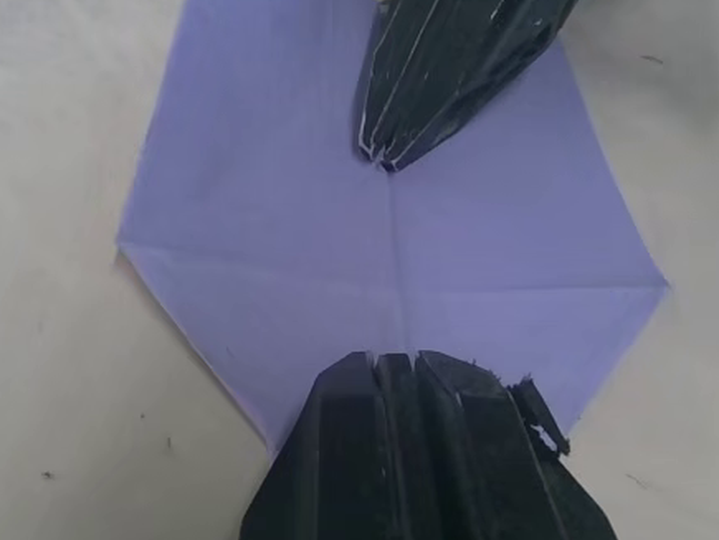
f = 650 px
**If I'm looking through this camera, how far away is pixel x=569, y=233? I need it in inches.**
~4.8 in.

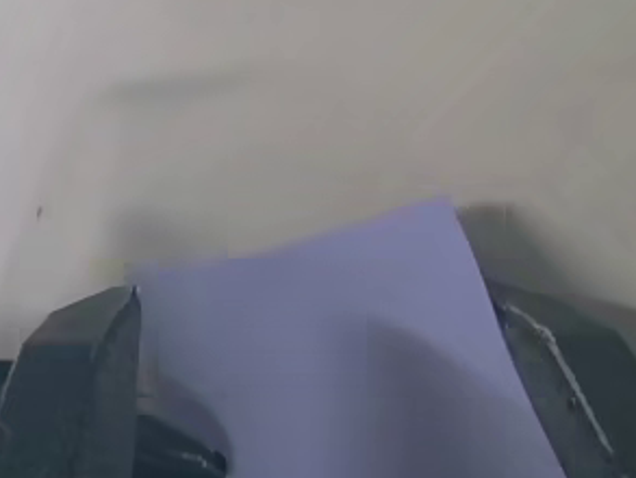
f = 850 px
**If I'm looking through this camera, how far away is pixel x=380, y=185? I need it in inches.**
~5.9 in.

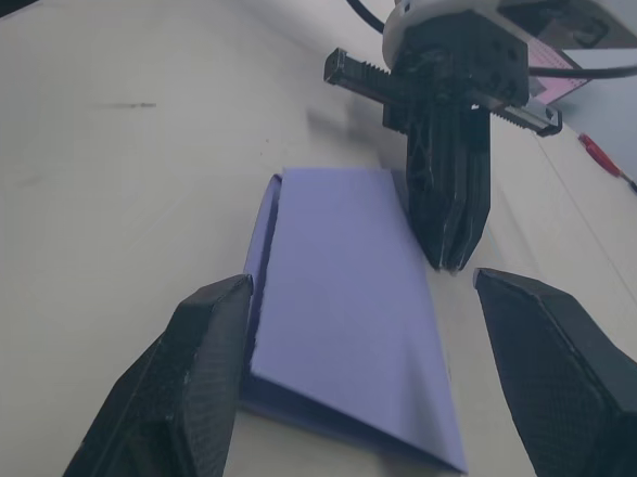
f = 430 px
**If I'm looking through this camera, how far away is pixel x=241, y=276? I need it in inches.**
~4.1 in.

